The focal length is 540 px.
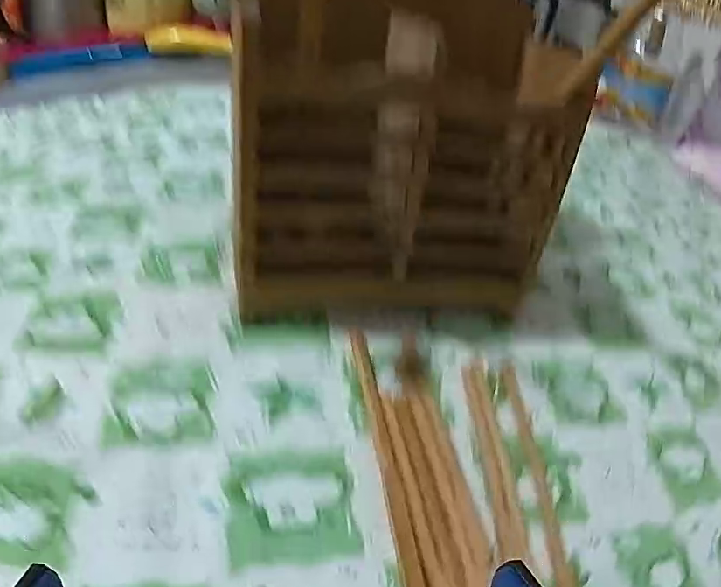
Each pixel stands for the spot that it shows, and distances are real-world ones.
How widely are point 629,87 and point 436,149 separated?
65.1 centimetres

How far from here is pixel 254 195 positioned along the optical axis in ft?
0.66

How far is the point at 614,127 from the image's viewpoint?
26.31 inches

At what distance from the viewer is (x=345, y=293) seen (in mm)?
235

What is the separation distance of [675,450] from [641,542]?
6.3cm

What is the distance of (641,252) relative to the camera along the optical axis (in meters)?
0.37

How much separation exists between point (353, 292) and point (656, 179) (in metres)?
0.48

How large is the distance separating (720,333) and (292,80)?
12.26 inches

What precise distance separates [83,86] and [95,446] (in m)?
0.57

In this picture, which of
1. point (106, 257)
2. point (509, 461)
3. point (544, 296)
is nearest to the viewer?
point (509, 461)

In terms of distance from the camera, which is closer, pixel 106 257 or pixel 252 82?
pixel 252 82

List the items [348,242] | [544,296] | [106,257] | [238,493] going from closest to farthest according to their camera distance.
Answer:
[238,493], [348,242], [106,257], [544,296]

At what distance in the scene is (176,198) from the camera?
1.040 feet

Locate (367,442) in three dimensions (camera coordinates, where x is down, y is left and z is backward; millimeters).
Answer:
(54, -3, -190)

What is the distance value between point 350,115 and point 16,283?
0.18 m

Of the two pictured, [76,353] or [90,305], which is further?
[90,305]

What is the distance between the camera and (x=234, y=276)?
25.7 cm

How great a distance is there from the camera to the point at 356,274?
23.3 cm

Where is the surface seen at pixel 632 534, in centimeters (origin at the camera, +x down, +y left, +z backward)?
(8.6, -11.1, -17.7)

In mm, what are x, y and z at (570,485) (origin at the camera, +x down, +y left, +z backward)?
(70, -85, -190)

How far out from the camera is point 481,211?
22.9 centimetres

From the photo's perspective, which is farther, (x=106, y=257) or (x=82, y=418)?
(x=106, y=257)

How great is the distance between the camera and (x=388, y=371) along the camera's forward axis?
22.2cm
